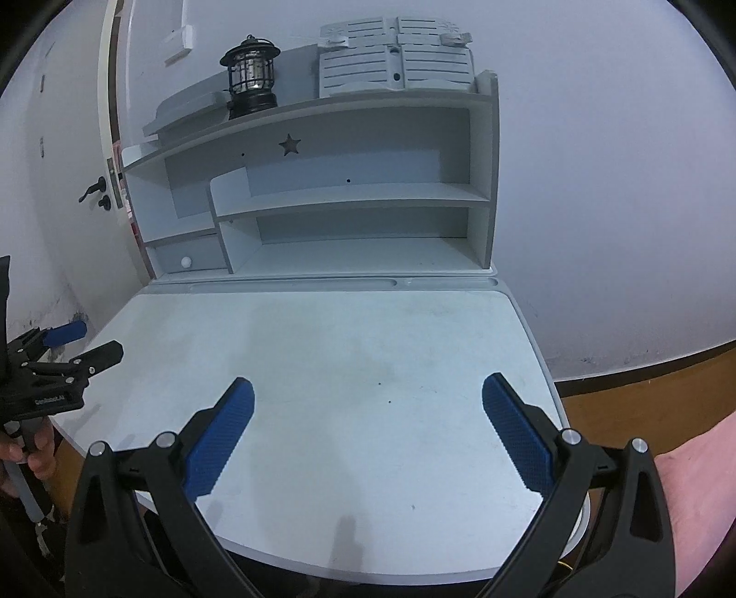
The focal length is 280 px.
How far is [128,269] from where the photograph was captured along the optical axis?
2.137ft

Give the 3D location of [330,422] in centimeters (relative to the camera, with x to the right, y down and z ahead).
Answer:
(-3.7, 11.3, 24.7)

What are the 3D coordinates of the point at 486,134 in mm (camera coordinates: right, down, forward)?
(183, -263, 360)

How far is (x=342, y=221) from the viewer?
587 millimetres

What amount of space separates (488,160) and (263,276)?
1.425ft

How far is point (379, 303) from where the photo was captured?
1.308 ft

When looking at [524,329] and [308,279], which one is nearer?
[524,329]

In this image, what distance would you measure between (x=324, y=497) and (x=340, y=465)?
0.106 ft

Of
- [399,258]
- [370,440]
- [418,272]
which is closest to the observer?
[370,440]

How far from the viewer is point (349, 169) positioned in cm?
52.0

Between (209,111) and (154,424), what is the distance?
605 millimetres

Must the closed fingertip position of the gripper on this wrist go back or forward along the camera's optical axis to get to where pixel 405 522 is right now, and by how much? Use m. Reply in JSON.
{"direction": "forward", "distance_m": 0.034}

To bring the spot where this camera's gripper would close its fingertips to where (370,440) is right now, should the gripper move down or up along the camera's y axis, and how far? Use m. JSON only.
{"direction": "down", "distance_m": 0.086}

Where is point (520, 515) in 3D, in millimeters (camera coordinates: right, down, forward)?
(117, 166, 149)

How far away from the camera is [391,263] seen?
498mm

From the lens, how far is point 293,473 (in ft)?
0.666

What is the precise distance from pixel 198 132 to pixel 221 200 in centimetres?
14.5

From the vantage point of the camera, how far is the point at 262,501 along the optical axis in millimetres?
179

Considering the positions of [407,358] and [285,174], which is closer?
[407,358]

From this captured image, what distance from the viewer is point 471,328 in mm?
339

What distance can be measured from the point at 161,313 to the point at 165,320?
0.123 ft

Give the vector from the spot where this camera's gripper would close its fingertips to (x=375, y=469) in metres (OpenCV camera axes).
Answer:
(0.004, 0.102, 0.075)

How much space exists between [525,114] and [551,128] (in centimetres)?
6.9

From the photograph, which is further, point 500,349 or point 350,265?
point 350,265

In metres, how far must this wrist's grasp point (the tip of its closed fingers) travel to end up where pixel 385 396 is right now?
0.151

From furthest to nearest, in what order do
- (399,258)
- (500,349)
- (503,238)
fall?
(503,238)
(399,258)
(500,349)

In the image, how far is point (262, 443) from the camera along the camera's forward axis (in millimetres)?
228
